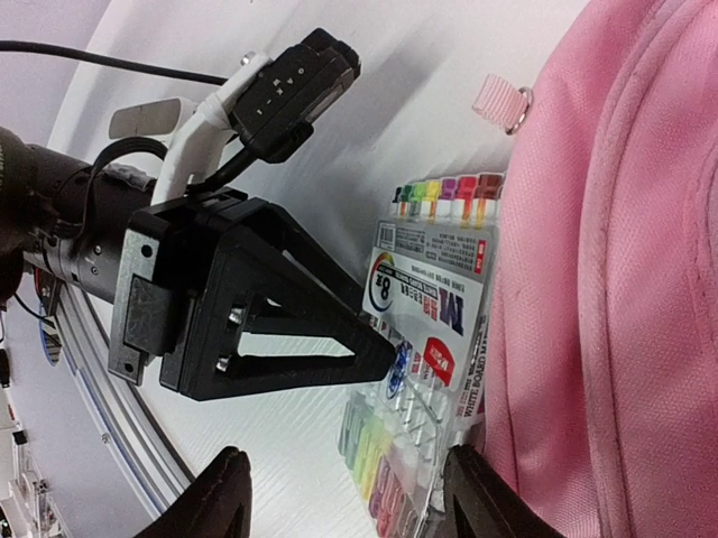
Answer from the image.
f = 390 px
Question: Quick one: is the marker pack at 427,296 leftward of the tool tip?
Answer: nope

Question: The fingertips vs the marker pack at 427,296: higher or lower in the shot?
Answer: lower

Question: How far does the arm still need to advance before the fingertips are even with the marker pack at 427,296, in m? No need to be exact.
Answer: 0.06 m

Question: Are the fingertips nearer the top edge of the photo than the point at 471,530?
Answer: yep

